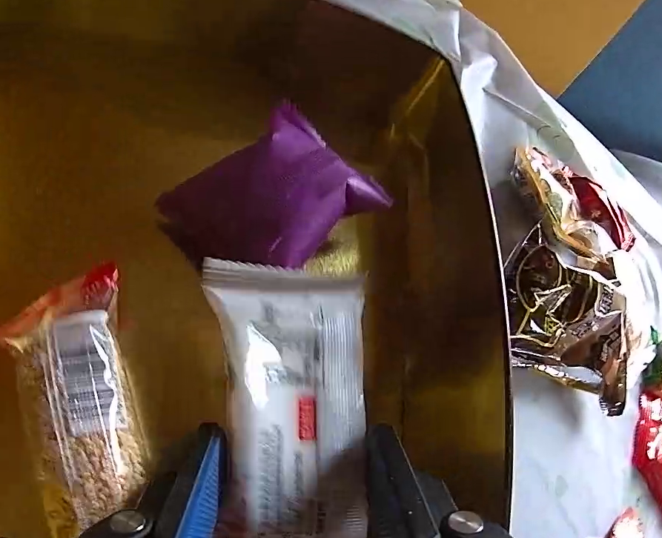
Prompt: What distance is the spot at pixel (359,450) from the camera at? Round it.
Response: around 0.11 metres

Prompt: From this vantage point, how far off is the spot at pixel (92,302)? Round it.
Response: around 0.11 metres

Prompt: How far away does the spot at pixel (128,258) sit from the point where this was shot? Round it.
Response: around 0.14 metres

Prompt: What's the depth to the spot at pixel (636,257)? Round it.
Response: around 0.32 metres

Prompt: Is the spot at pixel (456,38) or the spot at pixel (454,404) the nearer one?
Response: the spot at pixel (454,404)

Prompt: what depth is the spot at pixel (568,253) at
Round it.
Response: around 0.21 metres

